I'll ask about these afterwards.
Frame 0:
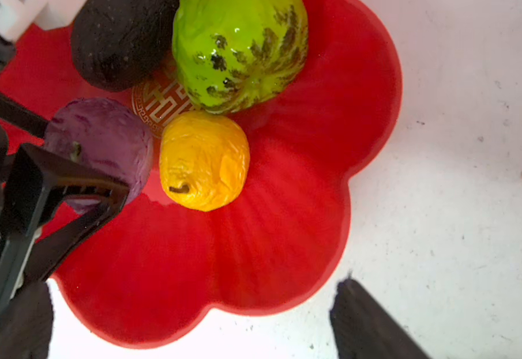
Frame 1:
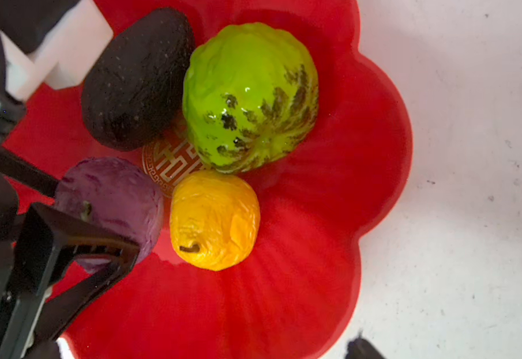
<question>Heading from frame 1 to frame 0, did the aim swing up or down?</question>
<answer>down</answer>
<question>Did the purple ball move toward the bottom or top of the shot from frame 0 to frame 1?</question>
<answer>bottom</answer>
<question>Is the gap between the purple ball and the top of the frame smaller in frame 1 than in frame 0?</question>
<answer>no</answer>
